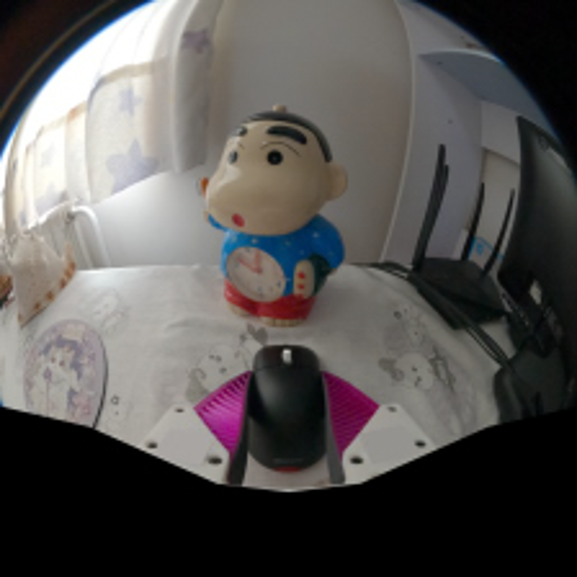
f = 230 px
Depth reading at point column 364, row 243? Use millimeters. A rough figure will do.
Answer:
About 594 mm
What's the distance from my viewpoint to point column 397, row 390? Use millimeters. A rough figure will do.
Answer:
About 195 mm
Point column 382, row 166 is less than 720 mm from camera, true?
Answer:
Yes
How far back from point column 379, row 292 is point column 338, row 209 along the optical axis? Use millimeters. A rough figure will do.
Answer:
About 223 mm
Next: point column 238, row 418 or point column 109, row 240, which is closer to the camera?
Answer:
Point column 238, row 418
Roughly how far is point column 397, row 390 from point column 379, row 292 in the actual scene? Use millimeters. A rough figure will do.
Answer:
About 159 mm
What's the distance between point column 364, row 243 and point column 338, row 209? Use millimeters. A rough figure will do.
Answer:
About 124 mm
